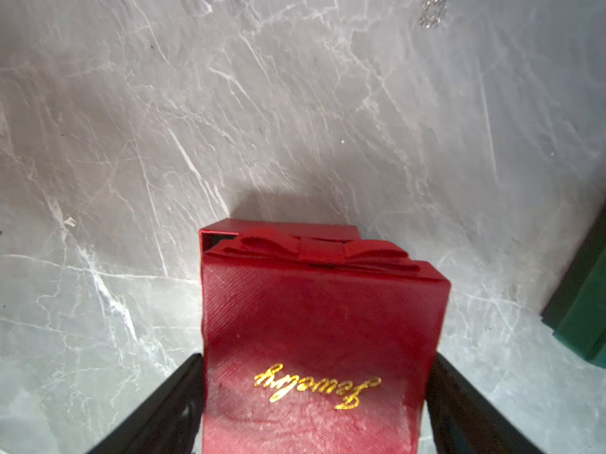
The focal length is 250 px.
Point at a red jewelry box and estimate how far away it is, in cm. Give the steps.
Position in the image: (324, 316)
Opposite edges: (204, 341), (437, 341)
Size in the image = 437 − 204 = 233 px
Actual size ≈ 8.0 cm
Distance = focal length × actual size ÷ size in the image = 250 × 8.0 ÷ 233 = 8.6 cm
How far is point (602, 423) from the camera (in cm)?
16.3
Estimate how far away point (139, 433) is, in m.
0.062
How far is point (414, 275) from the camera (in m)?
0.085
